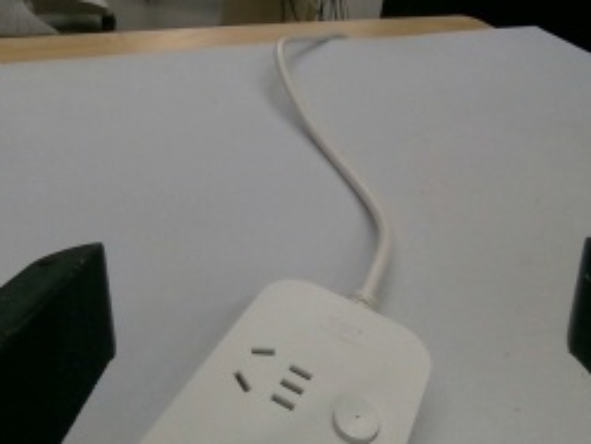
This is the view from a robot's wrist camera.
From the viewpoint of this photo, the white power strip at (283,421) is 151 mm away.
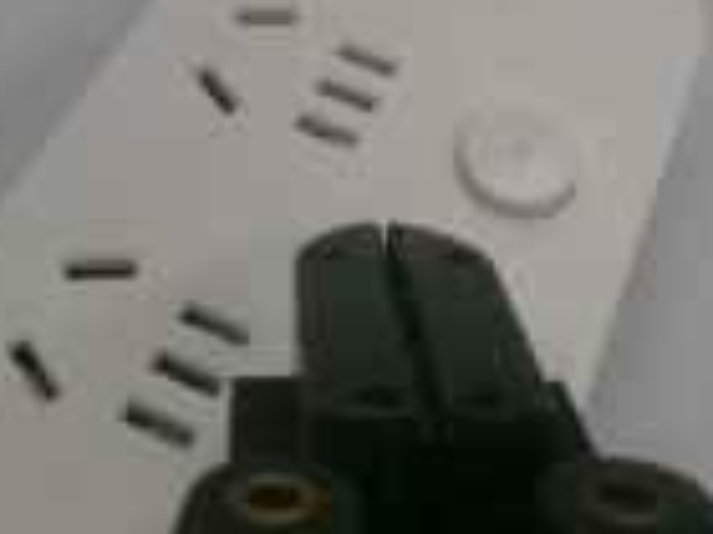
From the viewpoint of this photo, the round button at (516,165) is 131 mm away.
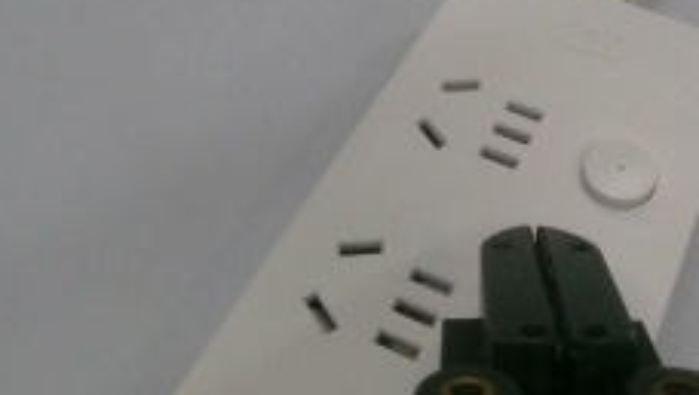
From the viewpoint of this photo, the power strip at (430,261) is 116 mm away.
